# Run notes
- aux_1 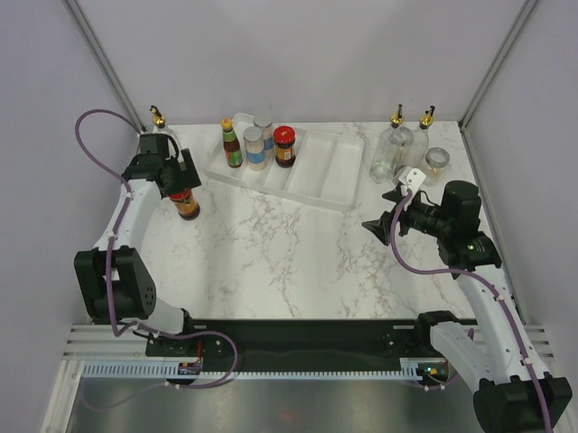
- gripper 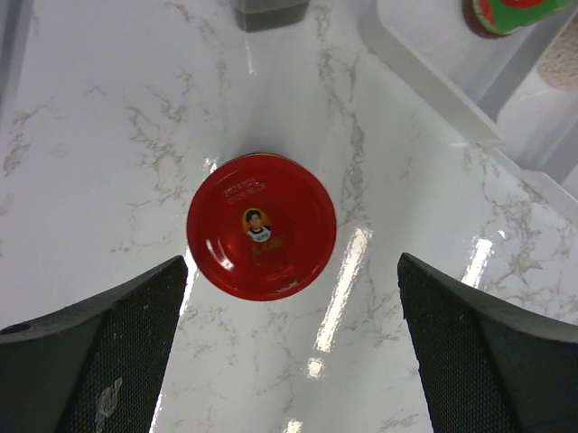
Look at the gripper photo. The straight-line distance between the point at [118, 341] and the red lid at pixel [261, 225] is 73 mm.
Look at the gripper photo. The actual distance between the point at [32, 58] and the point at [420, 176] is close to 308 mm.
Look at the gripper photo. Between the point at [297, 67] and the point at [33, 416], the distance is 259 mm.
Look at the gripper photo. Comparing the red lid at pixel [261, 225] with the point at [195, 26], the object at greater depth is the point at [195, 26].
